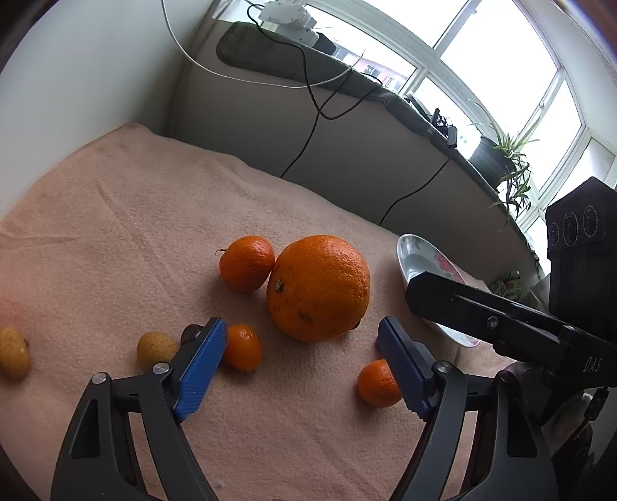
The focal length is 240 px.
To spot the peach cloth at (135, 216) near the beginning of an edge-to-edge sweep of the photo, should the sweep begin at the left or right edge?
Left.
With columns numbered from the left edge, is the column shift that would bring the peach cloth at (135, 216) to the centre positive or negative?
Positive.
